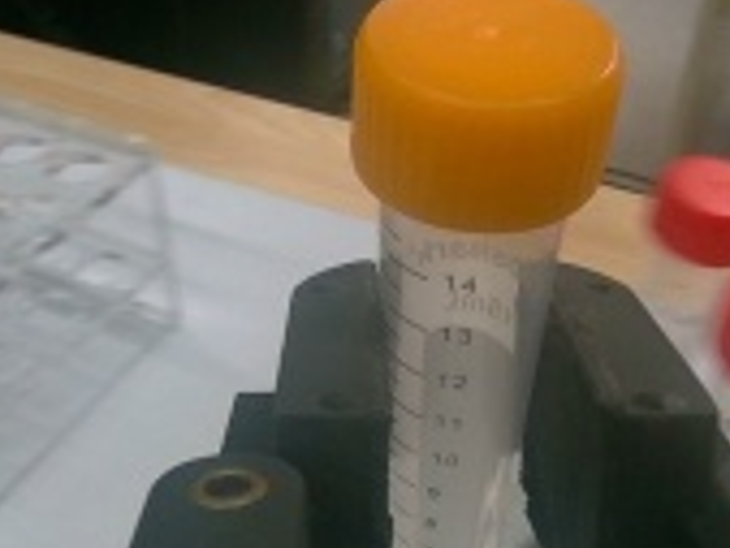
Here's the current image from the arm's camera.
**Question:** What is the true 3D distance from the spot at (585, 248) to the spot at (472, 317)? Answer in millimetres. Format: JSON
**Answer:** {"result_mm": 342}

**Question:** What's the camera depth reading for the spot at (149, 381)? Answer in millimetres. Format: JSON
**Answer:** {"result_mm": 313}

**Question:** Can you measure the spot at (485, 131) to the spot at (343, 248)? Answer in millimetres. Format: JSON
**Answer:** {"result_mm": 306}

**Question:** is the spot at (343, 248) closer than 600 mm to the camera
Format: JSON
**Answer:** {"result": true}

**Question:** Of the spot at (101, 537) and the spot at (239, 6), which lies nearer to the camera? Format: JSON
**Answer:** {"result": "spot at (101, 537)"}

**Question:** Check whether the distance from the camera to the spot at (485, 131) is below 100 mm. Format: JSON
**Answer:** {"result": true}

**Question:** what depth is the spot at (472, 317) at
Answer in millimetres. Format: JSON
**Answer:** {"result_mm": 78}

